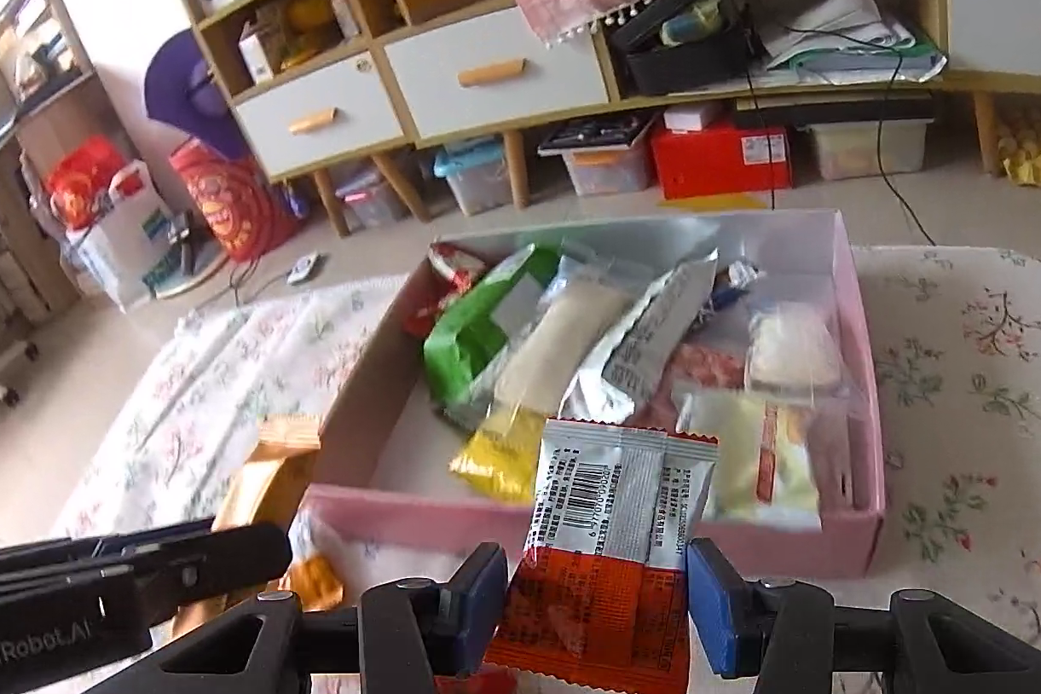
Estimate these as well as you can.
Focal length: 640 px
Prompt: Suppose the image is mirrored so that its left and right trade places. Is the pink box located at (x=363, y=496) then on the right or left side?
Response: right

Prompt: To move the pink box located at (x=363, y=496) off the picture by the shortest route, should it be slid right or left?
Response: left

